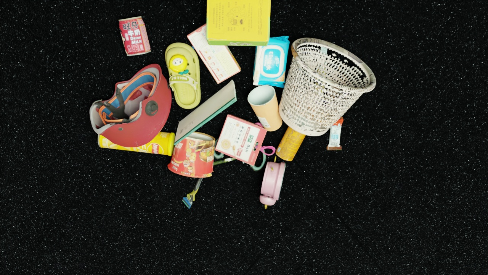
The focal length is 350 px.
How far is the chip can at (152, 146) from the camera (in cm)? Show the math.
Edge pixels: (97, 137), (174, 145)
Real size across the line of sight ≈ 23.0 cm
Size in the image = √((174 − 97)² + (145 − 137)²) = 77 px
Distance from the camera = focal length × real size / size in the image = 350 × 23.0 / 77 = 104.5 cm
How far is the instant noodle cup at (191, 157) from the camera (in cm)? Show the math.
Edge pixels: (167, 164), (213, 164)
Real size across the line of sight ≈ 13.4 cm
Size in the image = 213 − 167 = 46 px
Distance from the camera = focal length × real size / size in the image = 350 × 13.4 / 46 = 102.0 cm
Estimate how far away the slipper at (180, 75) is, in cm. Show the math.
Edge pixels: (179, 42), (190, 109)
Real size across the line of sight ≈ 18.7 cm
Size in the image = √((190 − 179)² + (109 − 42)²) = 68 px
Distance from the camera = focal length × real size / size in the image = 350 × 18.7 / 68 = 96.2 cm
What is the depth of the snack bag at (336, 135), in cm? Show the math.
Edge pixels: (341, 117), (339, 150)
Real size across the line of sight ≈ 10.0 cm
Size in the image = √((341 − 339)² + (150 − 117)²) = 33 px
Distance from the camera = focal length × real size / size in the image = 350 × 10.0 / 33 = 106.1 cm
